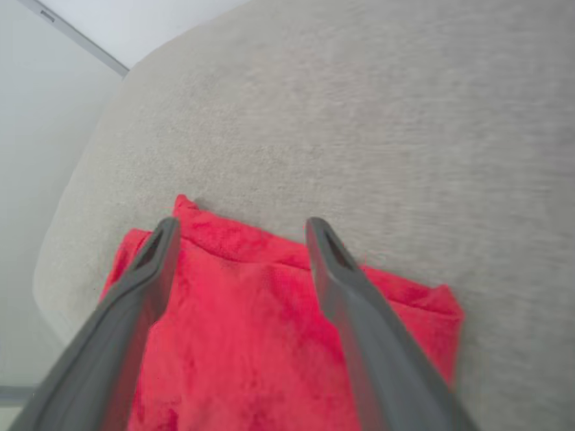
Q1. Along the viewing direction, how far away is the spot at pixel (122, 105)?
A: 229 mm B: 155 mm C: 340 mm D: 503 mm
A1. D

Q2. Between the spot at pixel (1, 303) and the spot at pixel (380, 133), what's closest to the camera?
A: the spot at pixel (380, 133) B: the spot at pixel (1, 303)
A2. A

Q3. How far do you reckon the spot at pixel (244, 30) is from the spot at pixel (321, 170)?
A: 502 mm B: 1011 mm C: 124 mm D: 249 mm
A3. D

Q4. Need to know the nearer one: the spot at pixel (451, 119) or the spot at pixel (244, 30).
A: the spot at pixel (244, 30) B: the spot at pixel (451, 119)
A4. B

Q5. Does the gap between the lens and the spot at pixel (321, 170) exceed 500 mm?
A: Yes B: No
A5. B

Q6. distance from camera to the spot at pixel (211, 108)?
A: 315 mm B: 146 mm
A6. A

Q7. Estimate the real-world distance between the spot at pixel (122, 105) and the spot at pixel (380, 133).
A: 777 mm B: 475 mm C: 1271 mm D: 2080 mm
A7. B

